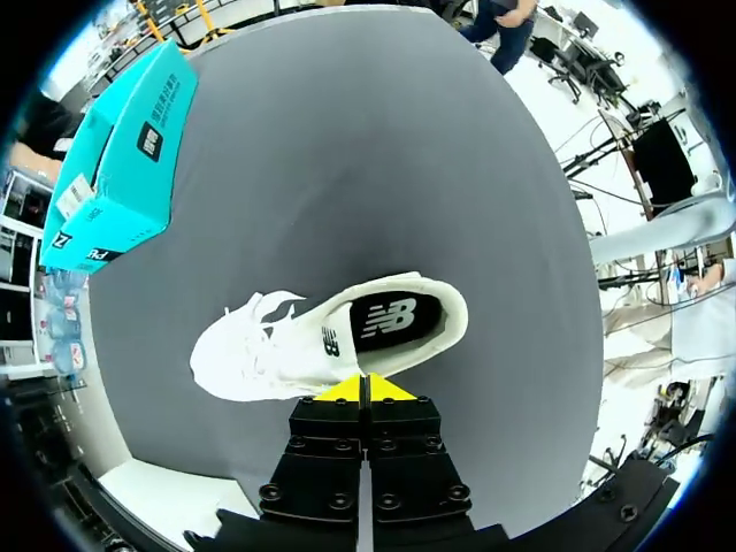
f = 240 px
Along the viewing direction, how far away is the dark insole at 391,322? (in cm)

23.2 centimeters

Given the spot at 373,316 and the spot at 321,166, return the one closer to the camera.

the spot at 373,316

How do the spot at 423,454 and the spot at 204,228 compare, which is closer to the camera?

the spot at 423,454

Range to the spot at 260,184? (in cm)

28.1 centimeters

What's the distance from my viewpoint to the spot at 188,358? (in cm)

25.3 centimeters

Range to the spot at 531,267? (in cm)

28.8 centimeters

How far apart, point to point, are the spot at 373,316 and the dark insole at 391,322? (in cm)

1.9 centimeters

